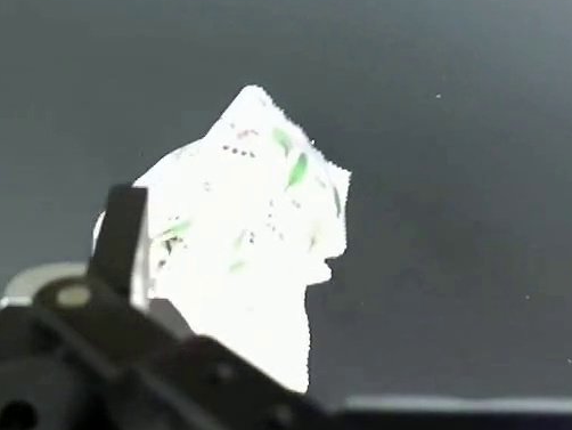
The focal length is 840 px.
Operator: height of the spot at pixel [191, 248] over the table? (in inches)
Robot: 10.4 inches
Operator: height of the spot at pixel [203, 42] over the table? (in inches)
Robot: 0.0 inches
